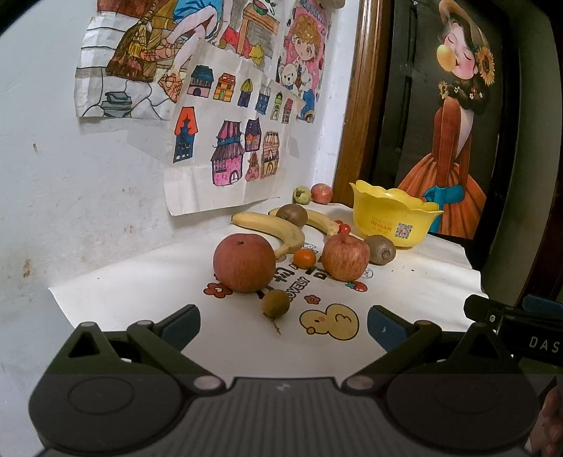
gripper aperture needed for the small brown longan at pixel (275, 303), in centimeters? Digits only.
2.7
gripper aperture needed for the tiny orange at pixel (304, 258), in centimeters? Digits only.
3.2
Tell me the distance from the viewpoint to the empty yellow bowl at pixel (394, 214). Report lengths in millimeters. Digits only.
450
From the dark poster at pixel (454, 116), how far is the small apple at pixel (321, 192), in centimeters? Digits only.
77.6
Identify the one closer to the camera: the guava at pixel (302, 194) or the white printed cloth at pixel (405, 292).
white printed cloth
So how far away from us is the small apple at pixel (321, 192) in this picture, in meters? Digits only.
0.753
